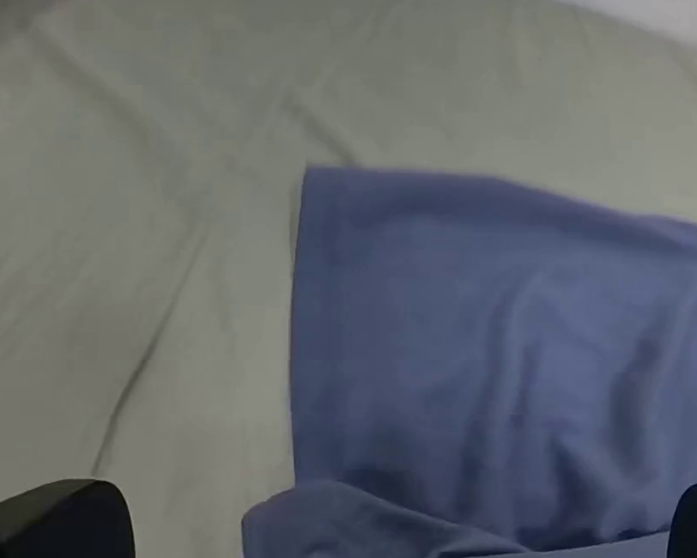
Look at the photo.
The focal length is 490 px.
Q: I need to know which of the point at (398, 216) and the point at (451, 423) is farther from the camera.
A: point at (398, 216)
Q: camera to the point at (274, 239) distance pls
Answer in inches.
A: 10.7
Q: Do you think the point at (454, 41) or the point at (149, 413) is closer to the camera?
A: point at (149, 413)
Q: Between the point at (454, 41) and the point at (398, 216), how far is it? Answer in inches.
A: 13.2
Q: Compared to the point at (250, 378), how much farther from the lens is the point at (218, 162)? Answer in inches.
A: 3.8
